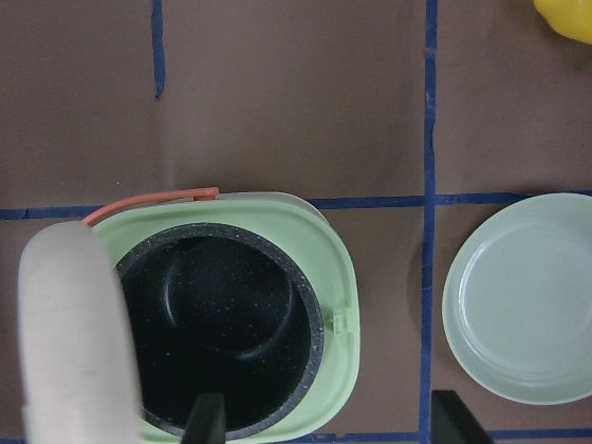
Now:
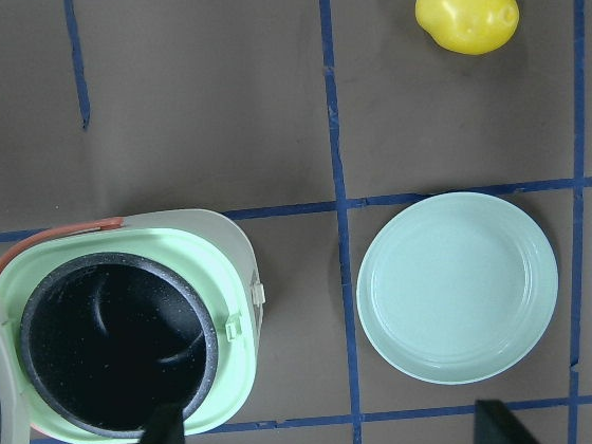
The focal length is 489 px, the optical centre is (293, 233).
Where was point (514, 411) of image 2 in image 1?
out of view
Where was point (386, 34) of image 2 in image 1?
[495, 17]
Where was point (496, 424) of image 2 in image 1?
on the gripper
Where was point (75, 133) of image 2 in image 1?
[147, 103]
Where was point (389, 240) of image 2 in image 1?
[481, 242]
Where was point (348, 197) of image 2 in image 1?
[438, 192]
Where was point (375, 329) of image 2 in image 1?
[458, 339]
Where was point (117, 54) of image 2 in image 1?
[201, 20]
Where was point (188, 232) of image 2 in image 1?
[296, 208]
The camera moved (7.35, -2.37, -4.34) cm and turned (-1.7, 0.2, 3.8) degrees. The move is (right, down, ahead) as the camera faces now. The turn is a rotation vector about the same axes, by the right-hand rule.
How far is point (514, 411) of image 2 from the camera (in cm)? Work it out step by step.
Match in image 1: out of view, so can't triangulate
Depth: about 54.0 cm
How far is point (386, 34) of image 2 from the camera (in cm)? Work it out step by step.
Match in image 1: (495, 17)
Lens distortion: small
Without the rotation = (495, 17) rotated by (1.7, -0.2, -3.8) degrees = (480, -13)
Parallax in x = 480 - 386 = 94 px
Pixels from centre = 480 - 293 = 187 px
Depth = (focal length * move right - pixels from centre * move ahead) / parallax = (489 * 7.35 - 187 * (-4.34)) / 94 = (3594.15 - (-811.58)) / 94 = 4405.73 / 94 = 46.9 cm
